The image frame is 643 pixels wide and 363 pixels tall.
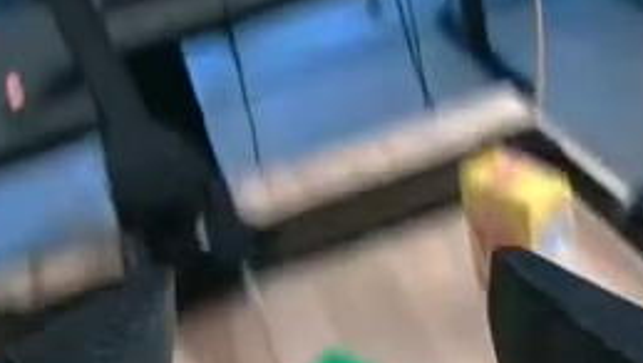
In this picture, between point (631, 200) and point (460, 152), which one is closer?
point (631, 200)

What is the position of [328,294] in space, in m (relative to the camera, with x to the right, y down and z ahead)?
(0.005, 0.100, 0.729)

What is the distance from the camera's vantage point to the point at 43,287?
82.3 centimetres

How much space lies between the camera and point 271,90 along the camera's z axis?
3127mm

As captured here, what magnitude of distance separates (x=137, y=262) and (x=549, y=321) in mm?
674

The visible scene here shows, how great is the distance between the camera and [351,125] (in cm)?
276.9

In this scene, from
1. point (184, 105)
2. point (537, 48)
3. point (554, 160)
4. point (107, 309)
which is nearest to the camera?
point (107, 309)

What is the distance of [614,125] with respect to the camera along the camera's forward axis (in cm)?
239.8

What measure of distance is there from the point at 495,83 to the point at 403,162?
201.7 cm

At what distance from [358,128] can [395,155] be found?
1.863m

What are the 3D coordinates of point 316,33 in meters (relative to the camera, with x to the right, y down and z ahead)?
(-0.027, -0.649, 3.507)

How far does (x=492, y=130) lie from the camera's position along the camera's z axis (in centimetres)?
87.9

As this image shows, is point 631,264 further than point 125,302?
Yes

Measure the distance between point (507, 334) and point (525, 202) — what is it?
0.501 meters

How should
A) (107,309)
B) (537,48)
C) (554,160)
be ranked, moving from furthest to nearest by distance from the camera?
(537,48) > (554,160) > (107,309)

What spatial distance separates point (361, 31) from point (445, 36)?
404 mm

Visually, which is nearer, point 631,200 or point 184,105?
point 631,200

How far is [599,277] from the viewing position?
0.671 meters

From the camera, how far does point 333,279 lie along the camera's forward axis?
74.4cm

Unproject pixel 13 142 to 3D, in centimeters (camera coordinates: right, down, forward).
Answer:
(-40.7, -5.1, 102.9)

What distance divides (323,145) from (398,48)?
0.718 meters

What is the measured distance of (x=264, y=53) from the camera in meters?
3.452

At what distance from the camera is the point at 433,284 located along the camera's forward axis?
2.328 feet
